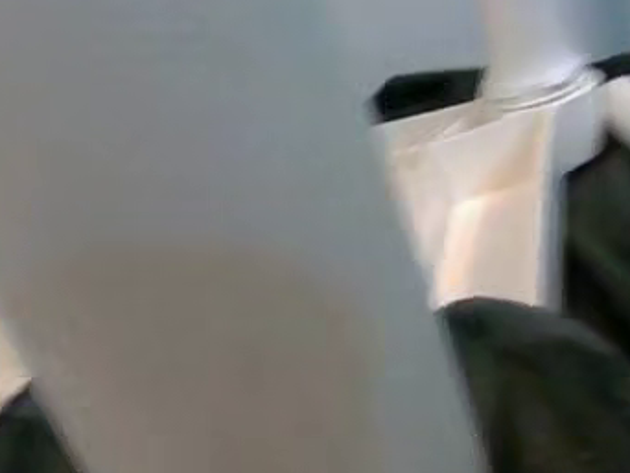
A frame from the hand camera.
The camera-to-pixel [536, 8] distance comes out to 380 millimetres.
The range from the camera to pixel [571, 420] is 65 millimetres.
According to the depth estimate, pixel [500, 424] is 70 millimetres from the camera.
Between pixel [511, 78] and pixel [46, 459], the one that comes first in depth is pixel [46, 459].
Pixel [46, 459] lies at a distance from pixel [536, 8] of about 365 millimetres.
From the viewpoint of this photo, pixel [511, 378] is 71 millimetres away.
